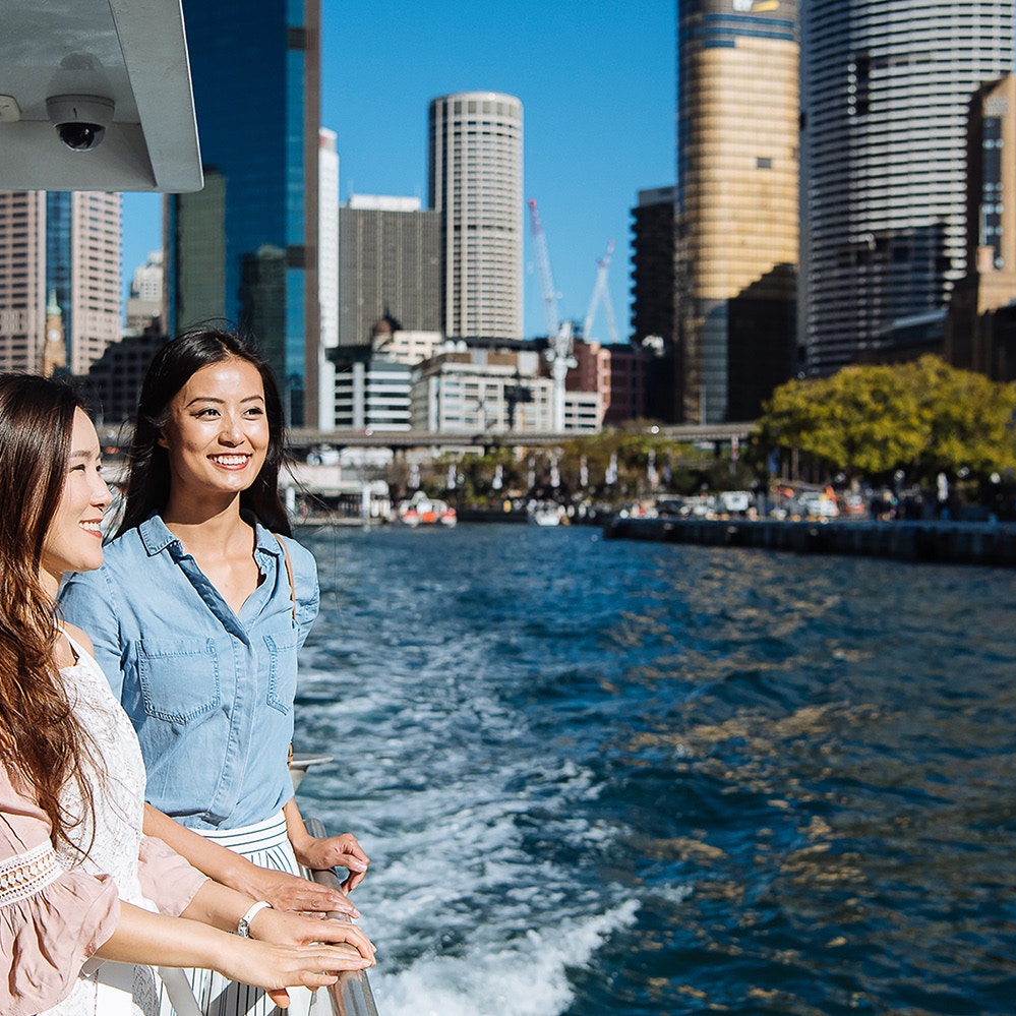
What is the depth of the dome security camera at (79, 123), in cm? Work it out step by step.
Edges: (47, 110), (114, 110)
True span: about 17.2 cm
Span in the image = 114 - 47 = 67 px
Focal length: about 1300 px
Depth = focal length * true span / span in the image = 1300 * 17.2 / 67 = 333.7 cm
